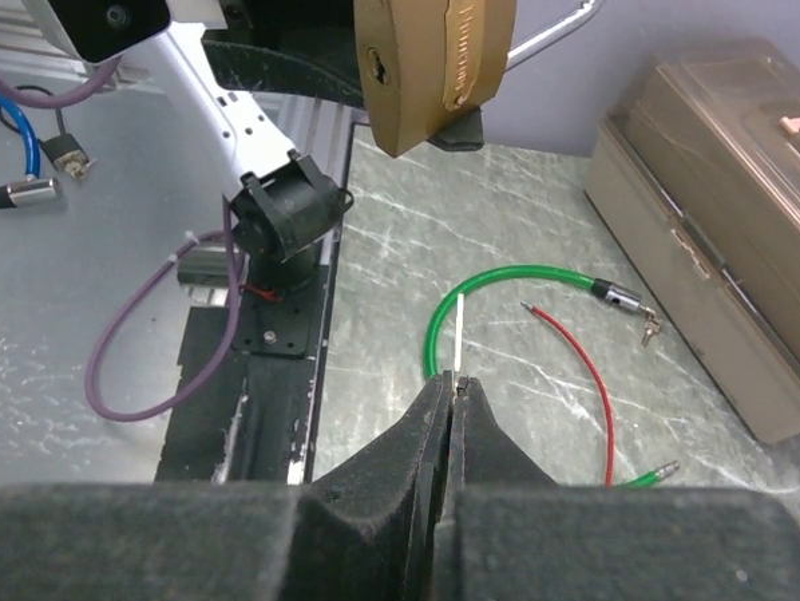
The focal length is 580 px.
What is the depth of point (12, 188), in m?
0.57
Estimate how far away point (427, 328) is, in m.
0.62
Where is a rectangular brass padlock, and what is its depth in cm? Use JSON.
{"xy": [432, 46], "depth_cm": 14.6}
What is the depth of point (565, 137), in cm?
82.3
